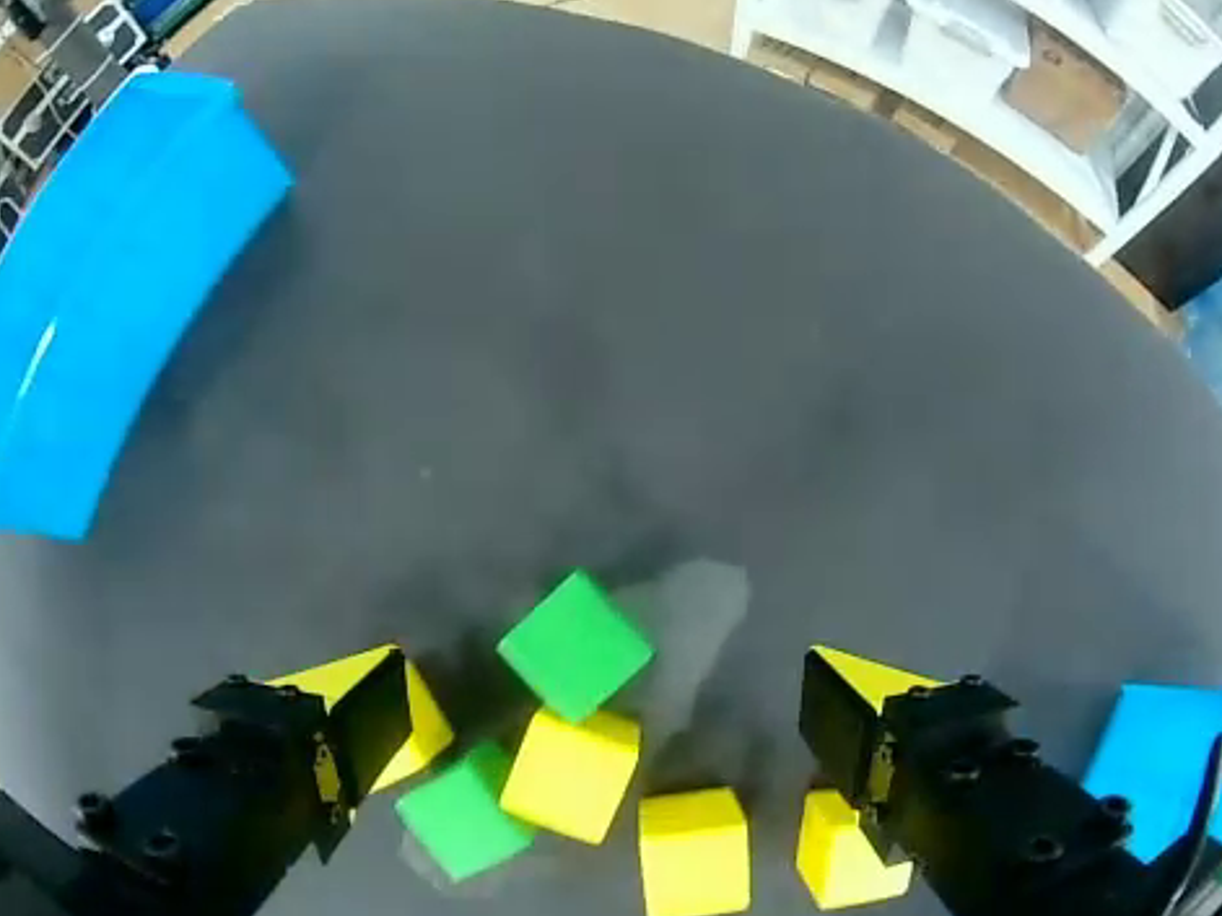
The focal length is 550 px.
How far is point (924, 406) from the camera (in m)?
0.171
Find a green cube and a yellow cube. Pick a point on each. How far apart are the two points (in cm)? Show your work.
Green cube: at (574, 650), depth ~ 13.5 cm
Yellow cube: at (569, 779), depth ~ 12.5 cm
Offset in the image plane ~ 3.4 cm
Depth offset = 13.5 - 12.5 = 1.0 cm
Distance = sqrt(offset in the image plane**2 + depth offset**2) = sqrt(3.4**2 + 1.0**2) = 3.5 cm
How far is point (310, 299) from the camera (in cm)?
19.1
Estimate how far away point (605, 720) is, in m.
0.147
